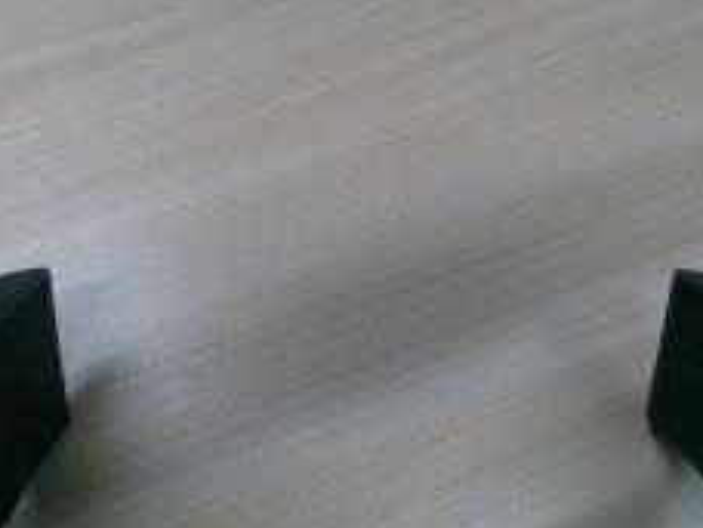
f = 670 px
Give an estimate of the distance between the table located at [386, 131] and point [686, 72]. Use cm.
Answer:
Best guess: 7.8 cm.
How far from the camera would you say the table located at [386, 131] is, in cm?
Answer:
15.7 cm, roughly.
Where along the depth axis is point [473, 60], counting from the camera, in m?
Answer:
0.170 m or so.
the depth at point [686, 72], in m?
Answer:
It's about 0.172 m away.
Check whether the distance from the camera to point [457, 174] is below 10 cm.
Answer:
No.
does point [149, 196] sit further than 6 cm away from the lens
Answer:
Yes.
